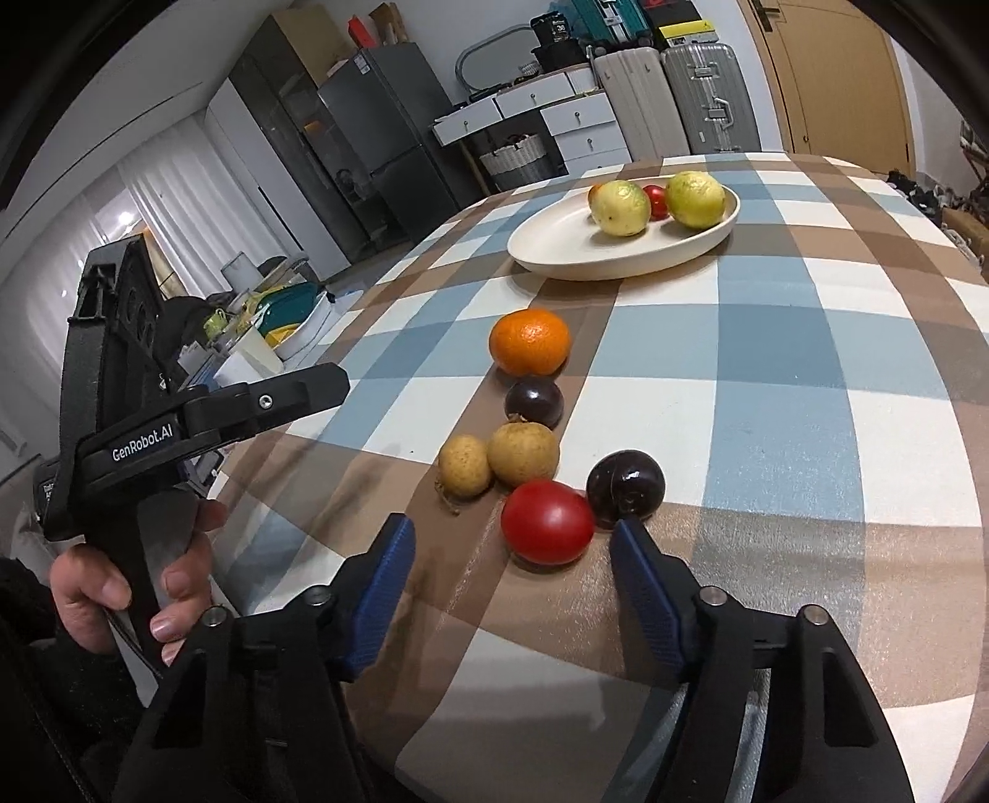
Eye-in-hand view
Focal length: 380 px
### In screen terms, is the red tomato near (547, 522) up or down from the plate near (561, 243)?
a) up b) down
b

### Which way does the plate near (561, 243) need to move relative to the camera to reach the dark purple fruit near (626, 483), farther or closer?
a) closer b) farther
a

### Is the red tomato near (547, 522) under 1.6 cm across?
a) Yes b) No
b

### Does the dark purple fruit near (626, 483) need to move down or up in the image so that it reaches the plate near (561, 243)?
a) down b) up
b

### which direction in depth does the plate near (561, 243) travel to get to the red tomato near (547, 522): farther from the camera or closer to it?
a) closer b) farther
a

